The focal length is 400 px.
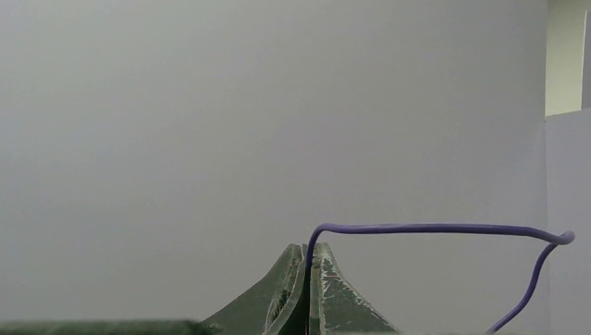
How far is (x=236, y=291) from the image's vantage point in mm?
614

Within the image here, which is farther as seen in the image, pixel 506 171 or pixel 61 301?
pixel 506 171

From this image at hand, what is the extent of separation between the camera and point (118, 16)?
593 millimetres

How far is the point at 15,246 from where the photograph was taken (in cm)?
54.0

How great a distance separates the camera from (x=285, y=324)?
0.076 m

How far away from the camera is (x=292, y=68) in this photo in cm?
64.8

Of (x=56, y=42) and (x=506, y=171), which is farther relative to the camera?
(x=506, y=171)

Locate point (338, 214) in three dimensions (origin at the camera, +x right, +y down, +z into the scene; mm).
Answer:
(75, 79, 668)

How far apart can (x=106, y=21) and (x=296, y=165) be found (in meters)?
0.338

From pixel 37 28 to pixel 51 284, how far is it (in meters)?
0.344

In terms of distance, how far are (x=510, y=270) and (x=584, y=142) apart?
301 mm

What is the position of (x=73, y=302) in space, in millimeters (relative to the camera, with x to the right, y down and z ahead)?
(-297, 182, 552)

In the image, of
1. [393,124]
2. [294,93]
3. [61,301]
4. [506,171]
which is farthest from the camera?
[506,171]

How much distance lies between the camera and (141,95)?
1.932 feet

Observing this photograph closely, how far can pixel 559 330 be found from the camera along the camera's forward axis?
0.800 metres

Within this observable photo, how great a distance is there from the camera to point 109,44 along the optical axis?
0.585 m

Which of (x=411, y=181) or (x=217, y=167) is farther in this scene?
(x=411, y=181)

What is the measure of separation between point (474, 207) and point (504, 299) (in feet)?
0.688

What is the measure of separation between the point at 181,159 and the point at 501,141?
1.991 ft

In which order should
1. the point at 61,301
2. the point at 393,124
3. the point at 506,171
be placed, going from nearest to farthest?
the point at 61,301, the point at 393,124, the point at 506,171

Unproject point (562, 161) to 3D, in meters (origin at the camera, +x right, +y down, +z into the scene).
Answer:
(0.571, -0.014, 0.796)

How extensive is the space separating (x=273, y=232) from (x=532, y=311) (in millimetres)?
615

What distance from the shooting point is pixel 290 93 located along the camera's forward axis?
647 mm
